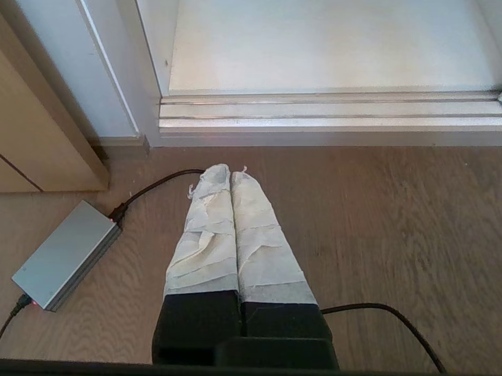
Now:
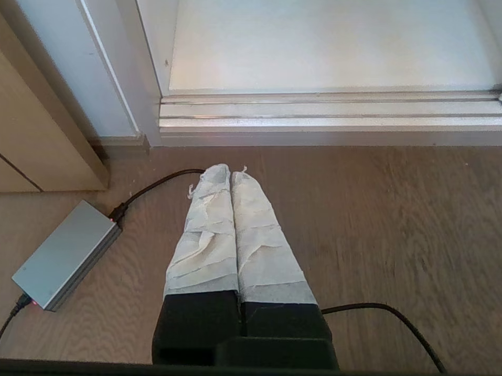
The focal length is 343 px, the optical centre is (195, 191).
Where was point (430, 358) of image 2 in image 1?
[430, 358]
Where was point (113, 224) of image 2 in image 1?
[113, 224]
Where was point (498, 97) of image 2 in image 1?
[497, 98]
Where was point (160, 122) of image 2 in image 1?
[160, 123]
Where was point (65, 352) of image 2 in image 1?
[65, 352]
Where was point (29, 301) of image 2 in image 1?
[29, 301]
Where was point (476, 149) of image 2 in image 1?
[475, 149]
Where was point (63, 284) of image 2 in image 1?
[63, 284]
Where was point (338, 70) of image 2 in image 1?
[338, 70]
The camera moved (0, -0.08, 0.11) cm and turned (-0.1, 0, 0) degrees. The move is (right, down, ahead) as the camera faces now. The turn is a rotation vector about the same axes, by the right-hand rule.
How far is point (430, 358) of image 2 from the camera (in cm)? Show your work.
In image 1: (430, 358)
Lens distortion: small
Corrected for the turn = (430, 358) rotated by (0.1, 0, 0) degrees = (430, 357)
Shift in y = 357 - 358 = -1 px, too small to triangulate
Estimated depth: about 60.5 cm
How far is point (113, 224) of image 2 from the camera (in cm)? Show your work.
In image 1: (113, 224)
Lens distortion: small
Corrected for the turn = (113, 224) rotated by (0.1, 0, 0) degrees = (113, 223)
Shift in y = 223 - 224 = -1 px, too small to triangulate
Estimated depth: about 69.4 cm
